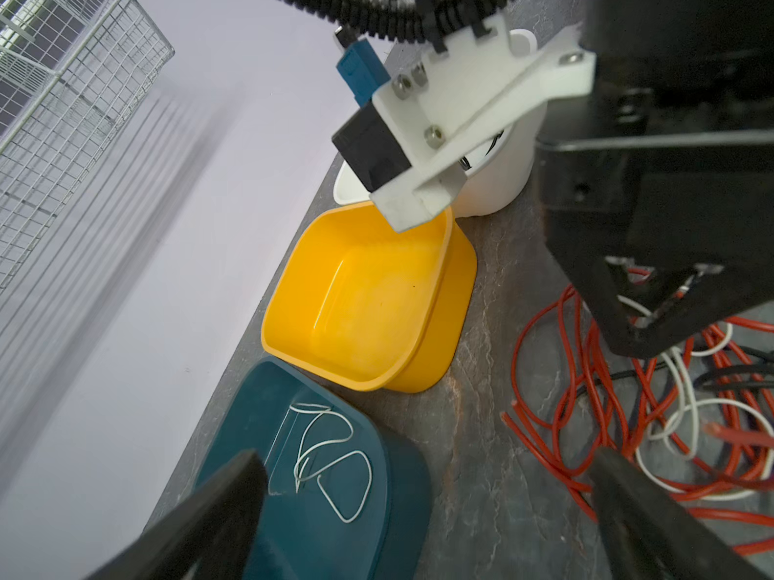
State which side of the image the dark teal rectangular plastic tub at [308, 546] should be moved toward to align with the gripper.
right

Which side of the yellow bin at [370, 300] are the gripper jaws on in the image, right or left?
right

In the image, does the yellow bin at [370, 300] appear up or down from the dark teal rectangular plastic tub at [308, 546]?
up

